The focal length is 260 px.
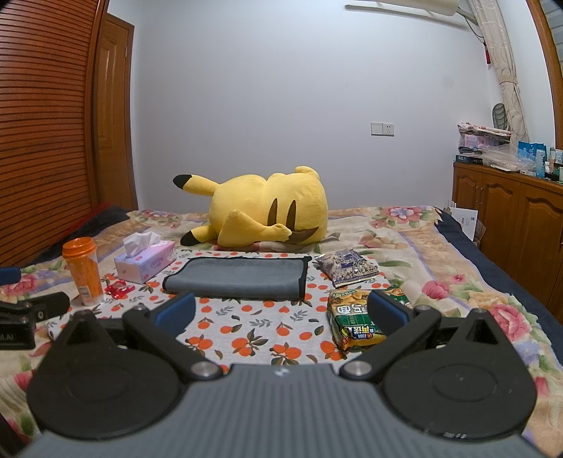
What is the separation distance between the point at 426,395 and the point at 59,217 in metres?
1.14

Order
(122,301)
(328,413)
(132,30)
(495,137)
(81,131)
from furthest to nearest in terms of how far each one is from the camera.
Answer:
(132,30) → (495,137) → (81,131) → (122,301) → (328,413)

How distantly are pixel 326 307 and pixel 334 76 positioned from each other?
166.7cm

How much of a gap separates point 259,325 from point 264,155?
1544 millimetres

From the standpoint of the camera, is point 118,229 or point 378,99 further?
point 378,99

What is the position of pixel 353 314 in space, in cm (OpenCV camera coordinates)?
(10.7, 12.5, 37.1)

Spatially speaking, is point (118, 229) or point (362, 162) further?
point (362, 162)

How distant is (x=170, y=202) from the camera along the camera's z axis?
198.4 cm

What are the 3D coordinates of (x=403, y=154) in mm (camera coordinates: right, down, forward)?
(858, -547, 1665)

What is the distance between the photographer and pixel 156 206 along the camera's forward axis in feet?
6.61

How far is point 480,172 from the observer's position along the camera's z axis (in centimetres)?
125.9

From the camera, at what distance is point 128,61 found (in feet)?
5.12

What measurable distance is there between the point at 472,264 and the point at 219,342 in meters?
0.68

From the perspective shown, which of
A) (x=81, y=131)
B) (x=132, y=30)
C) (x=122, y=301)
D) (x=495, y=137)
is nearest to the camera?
(x=122, y=301)

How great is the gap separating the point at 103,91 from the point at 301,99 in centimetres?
149.5

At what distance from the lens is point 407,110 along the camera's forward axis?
61.53 inches

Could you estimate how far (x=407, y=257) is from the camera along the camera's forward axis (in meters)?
0.67

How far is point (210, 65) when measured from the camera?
63.53 inches

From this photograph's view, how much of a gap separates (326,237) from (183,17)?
2124 millimetres

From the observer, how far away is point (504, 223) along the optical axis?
1.04m

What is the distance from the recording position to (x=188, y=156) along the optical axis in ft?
6.08

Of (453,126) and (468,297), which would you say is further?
(453,126)

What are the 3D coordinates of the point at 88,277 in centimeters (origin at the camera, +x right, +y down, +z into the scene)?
(-39.7, 9.4, 41.9)
